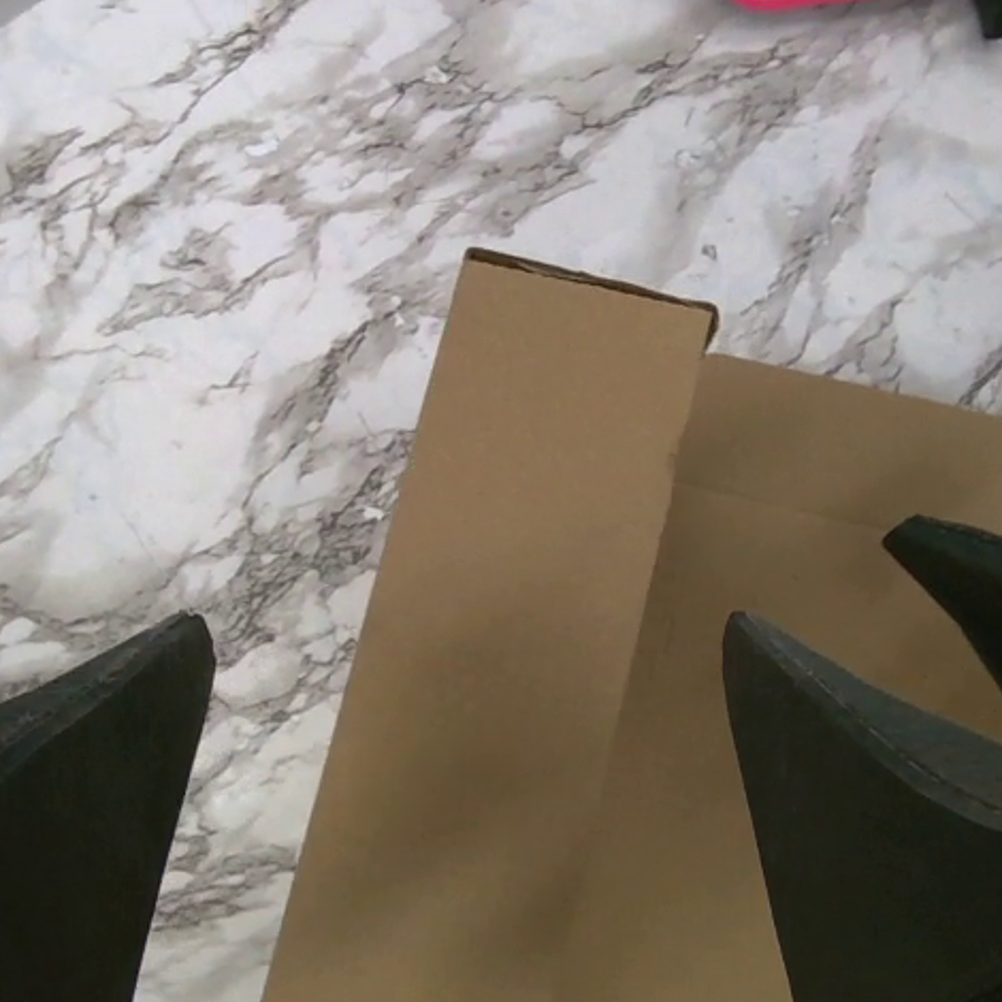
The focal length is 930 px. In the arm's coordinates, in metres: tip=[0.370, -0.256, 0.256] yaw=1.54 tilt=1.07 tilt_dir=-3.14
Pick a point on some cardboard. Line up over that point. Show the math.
Cardboard: at (655, 485)
Going straight down, the gripper lands at: (489, 649)
Gap right in the picture ~ 0.037 m
Gap up in the picture ~ 0.036 m
Picture right, in the arm's axes = (cos(yaw), sin(yaw)) = (cos(1.54), sin(1.54)) = (0.031, 1.000)
Picture up, in the arm's axes = (-sin(yaw), cos(yaw)) = (-1.000, 0.031)
Move = gap right * picture right + gap up * picture up = 0.037 * (0.031, 1.000) + 0.036 * (-1.000, 0.031) = (-0.035, 0.038) m
New position = tip + move = (0.370, -0.256) + (-0.035, 0.038) = (0.335, -0.218) m
Length of the move = sqrt((-0.035)**2 + 0.038**2) = 0.052 m
Lined up to begin with (within 0.02 m)? 0.052 >= 0.02, so no
